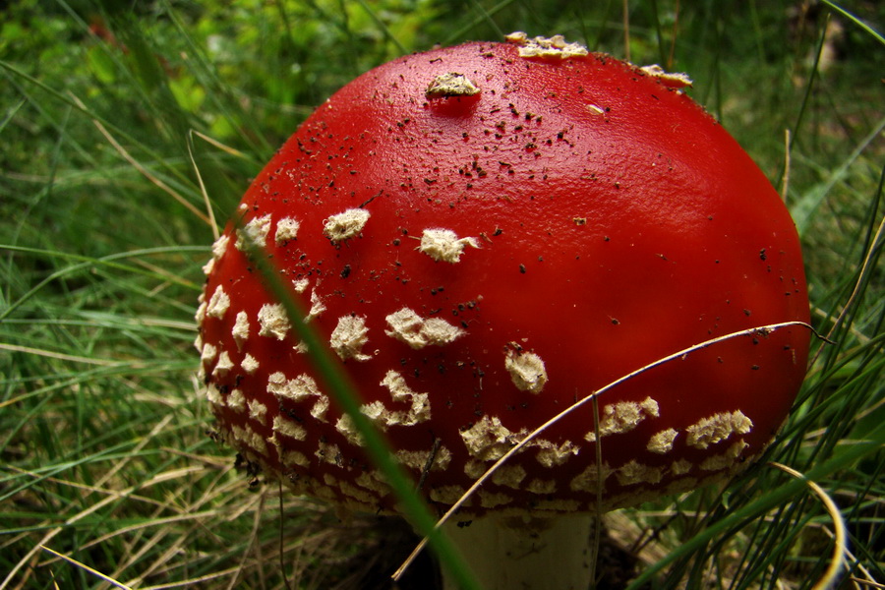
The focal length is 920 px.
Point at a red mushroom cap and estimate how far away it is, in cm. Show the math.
Position in the image: (507, 286)
Edge pixels: (203, 301), (802, 271)
Size in pixels = √((802 − 203)² + (301 − 271)²) = 600 px
Real size ≈ 9.6 cm
Depth = focal length × real size ÷ size in pixels = 920 × 9.6 ÷ 600 = 14.7 cm
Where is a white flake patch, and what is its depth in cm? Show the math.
Position in the image: (421, 329)
Edge pixels: (387, 324), (463, 334)
Size in pixels = √((463 − 387)² + (334 − 324)²) = 77 px
Real size ≈ 1.2 cm
Depth = focal length × real size ÷ size in pixels = 920 × 1.2 ÷ 77 = 14.3 cm
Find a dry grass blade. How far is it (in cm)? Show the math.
Position in the image: (581, 403)
Edge pixels: (392, 577), (794, 321)
Size in pixels = √((794 − 392)² + (577 − 321)²) = 477 px
Real size ≈ 7.4 cm
Depth = focal length × real size ÷ size in pixels = 920 × 7.4 ÷ 477 = 14.3 cm
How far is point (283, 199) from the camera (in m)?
0.162
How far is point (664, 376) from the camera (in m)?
0.142
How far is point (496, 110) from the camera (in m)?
0.156
